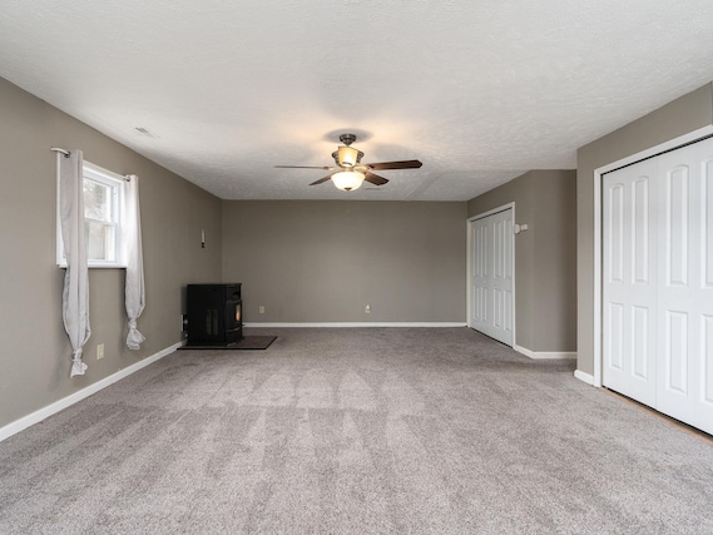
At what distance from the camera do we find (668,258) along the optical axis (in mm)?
2754

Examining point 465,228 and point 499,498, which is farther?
point 465,228

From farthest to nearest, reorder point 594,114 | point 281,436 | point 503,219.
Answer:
point 503,219, point 594,114, point 281,436

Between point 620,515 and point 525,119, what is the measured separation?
2761 millimetres

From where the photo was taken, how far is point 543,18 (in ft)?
5.78

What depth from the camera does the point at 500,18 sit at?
1.75m

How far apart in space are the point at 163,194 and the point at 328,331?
3422 mm

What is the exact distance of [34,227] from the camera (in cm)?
251

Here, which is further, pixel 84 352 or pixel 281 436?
pixel 84 352

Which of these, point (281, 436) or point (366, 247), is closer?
point (281, 436)

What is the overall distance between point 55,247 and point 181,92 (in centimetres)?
157

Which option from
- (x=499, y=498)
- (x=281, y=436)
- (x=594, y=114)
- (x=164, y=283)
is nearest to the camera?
(x=499, y=498)

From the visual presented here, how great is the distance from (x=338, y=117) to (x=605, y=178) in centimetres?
260

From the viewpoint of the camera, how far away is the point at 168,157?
13.1ft

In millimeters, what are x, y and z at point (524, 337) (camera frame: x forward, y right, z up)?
(4747, 2245, -942)

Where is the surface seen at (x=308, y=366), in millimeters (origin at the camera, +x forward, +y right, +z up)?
(4073, -559, -1157)

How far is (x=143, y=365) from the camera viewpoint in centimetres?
395

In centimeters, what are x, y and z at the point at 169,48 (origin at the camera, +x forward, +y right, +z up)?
(194, -105, 123)

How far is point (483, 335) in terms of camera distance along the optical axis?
6057mm

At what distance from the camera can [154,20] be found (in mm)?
1725

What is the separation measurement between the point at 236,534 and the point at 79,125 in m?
3.35

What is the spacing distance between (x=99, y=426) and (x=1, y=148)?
6.61 ft

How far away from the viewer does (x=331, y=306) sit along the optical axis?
266 inches
